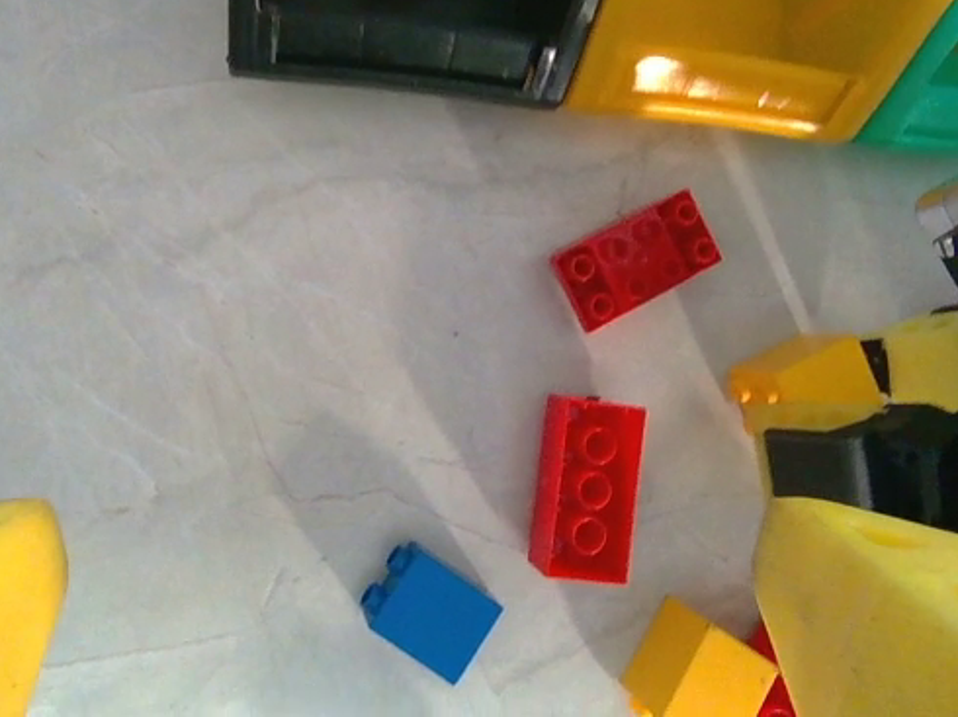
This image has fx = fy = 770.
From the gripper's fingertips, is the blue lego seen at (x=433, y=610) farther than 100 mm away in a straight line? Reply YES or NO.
YES
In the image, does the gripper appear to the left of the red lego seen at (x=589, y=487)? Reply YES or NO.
YES
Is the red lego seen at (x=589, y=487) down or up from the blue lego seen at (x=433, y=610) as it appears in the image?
up
